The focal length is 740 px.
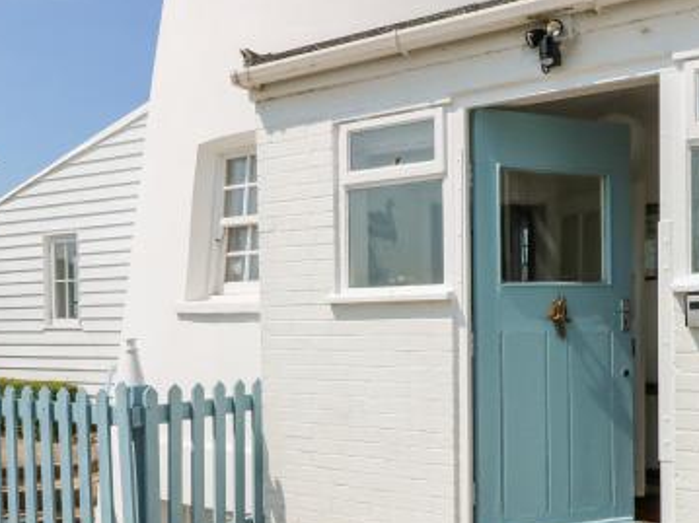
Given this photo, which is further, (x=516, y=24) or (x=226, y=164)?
(x=226, y=164)

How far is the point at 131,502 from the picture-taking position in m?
4.82

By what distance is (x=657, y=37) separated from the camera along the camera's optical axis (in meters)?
3.88

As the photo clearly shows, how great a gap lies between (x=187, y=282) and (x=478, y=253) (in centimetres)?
338

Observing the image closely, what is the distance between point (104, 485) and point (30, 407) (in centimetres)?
87

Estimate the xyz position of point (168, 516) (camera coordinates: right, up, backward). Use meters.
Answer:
(-1.25, -1.78, -5.05)

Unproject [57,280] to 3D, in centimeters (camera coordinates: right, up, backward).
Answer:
(-465, -36, -1226)

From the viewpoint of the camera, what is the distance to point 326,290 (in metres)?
5.05

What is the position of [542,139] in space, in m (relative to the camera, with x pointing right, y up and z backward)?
(1.23, 0.77, -4.71)

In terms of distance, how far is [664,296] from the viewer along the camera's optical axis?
3.78m

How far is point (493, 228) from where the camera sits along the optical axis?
4.56 metres

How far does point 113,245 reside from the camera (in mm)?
11196

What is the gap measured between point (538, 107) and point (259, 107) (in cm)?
197

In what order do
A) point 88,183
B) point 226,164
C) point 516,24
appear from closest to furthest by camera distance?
point 516,24 < point 226,164 < point 88,183

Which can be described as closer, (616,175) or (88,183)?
(616,175)

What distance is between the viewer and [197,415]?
5.14m

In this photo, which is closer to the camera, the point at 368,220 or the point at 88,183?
the point at 368,220

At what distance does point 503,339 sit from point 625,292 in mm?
990

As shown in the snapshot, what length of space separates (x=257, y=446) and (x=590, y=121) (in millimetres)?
3288

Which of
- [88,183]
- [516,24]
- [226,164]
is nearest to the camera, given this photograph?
[516,24]

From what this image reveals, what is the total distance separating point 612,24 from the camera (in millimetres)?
4037

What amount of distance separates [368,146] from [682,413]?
2.60 metres

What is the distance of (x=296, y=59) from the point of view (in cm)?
511
